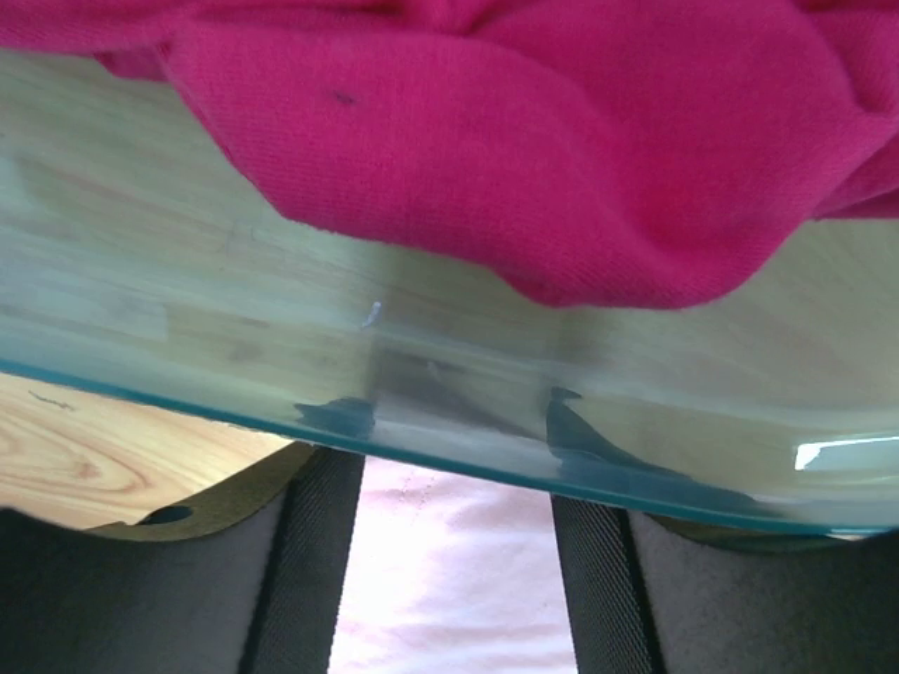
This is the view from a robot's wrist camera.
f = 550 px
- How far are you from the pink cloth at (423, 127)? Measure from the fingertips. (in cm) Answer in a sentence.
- The fingertips are 9.1 cm from the pink cloth at (423, 127).
